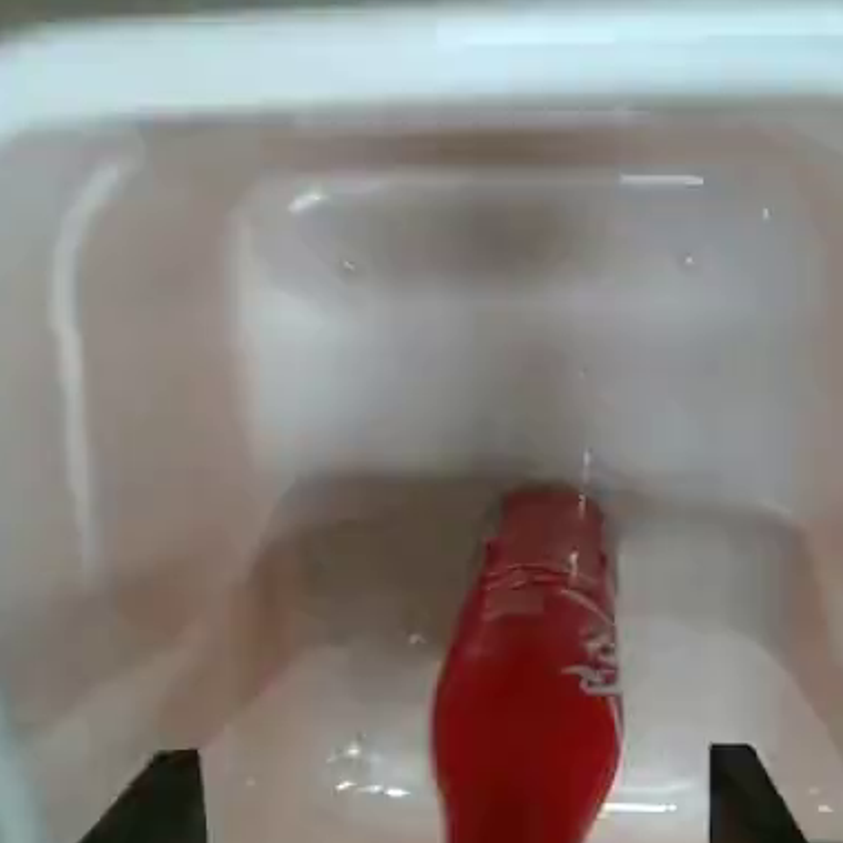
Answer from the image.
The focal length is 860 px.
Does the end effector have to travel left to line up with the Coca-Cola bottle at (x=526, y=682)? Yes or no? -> No.
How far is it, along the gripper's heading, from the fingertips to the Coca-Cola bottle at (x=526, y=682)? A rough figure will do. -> The Coca-Cola bottle at (x=526, y=682): 0.06 m.
